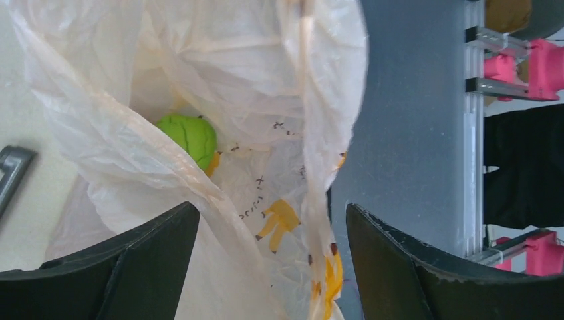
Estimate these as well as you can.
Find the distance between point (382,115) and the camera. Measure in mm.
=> about 512 mm
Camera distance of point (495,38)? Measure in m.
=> about 0.665 m
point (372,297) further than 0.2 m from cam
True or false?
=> false
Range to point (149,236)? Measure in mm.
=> about 96 mm
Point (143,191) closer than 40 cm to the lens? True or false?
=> true
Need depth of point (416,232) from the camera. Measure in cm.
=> about 57.2 cm
